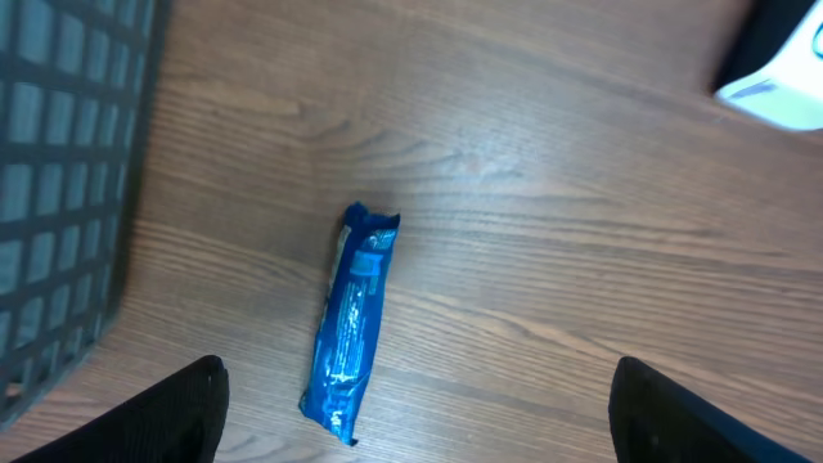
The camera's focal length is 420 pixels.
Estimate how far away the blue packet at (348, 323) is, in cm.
32.9
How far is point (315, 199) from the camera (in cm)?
33.9
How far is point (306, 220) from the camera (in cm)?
34.1
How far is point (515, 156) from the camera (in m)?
0.344
